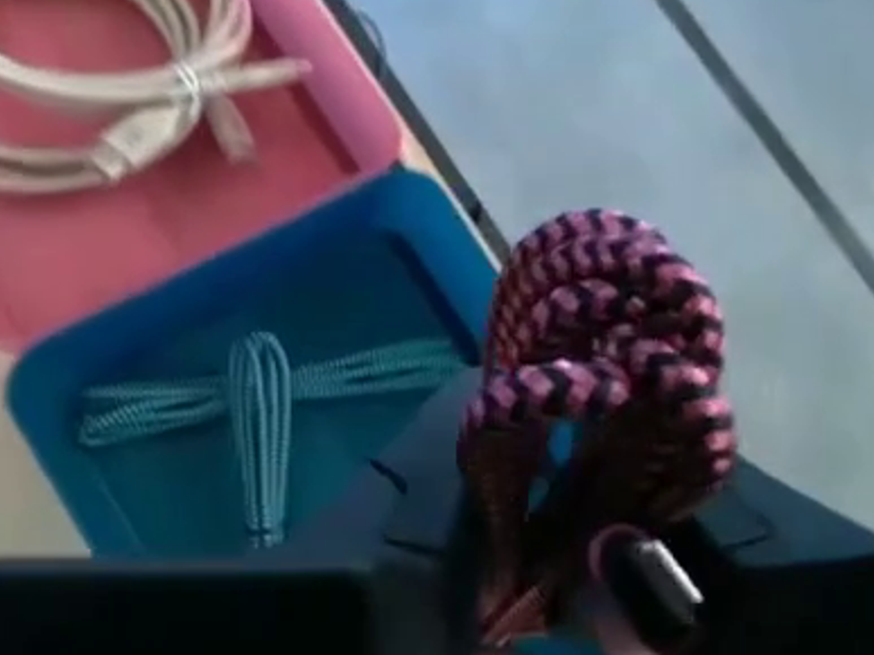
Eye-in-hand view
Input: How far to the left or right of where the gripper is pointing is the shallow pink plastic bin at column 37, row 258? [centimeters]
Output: Left by 20.3 cm
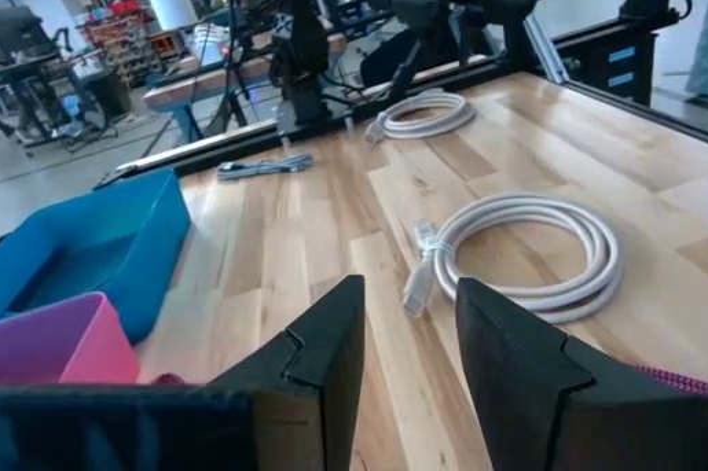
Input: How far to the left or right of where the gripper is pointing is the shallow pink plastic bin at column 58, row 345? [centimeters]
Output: Left by 26.4 cm
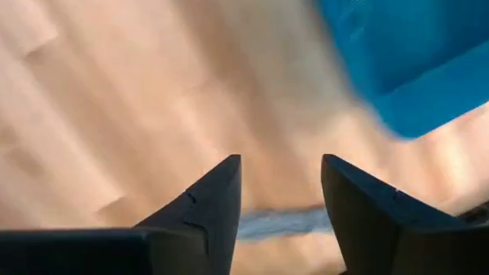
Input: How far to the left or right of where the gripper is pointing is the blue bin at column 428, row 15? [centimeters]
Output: Right by 13.2 cm
